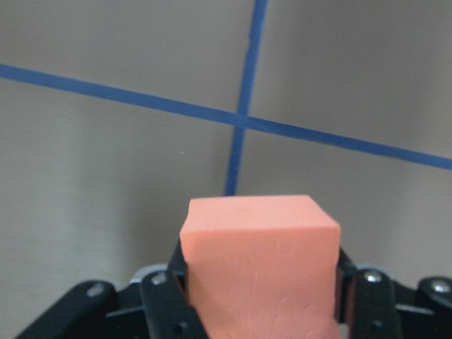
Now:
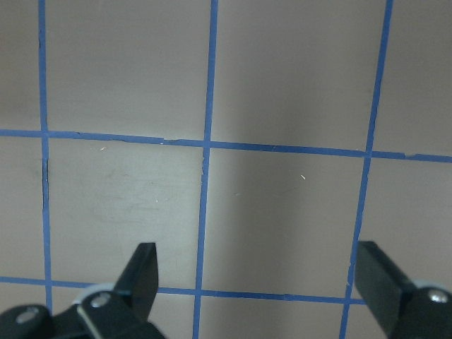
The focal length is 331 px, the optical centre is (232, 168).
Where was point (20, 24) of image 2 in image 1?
out of view
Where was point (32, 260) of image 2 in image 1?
out of view
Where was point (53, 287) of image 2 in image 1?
out of view
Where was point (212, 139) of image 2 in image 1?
out of view
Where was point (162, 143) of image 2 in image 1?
out of view
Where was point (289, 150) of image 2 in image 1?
out of view
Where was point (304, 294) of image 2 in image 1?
out of view
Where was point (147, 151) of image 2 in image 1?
out of view
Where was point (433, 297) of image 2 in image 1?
on the gripper
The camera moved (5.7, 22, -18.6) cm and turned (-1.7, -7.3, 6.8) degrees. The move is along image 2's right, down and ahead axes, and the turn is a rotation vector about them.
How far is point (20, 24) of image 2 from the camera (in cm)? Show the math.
Same point in image 1: out of view, so can't triangulate
Depth by eye ~ 46.1 cm
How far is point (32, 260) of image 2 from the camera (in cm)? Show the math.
Same point in image 1: out of view, so can't triangulate
Depth by eye ~ 52.0 cm
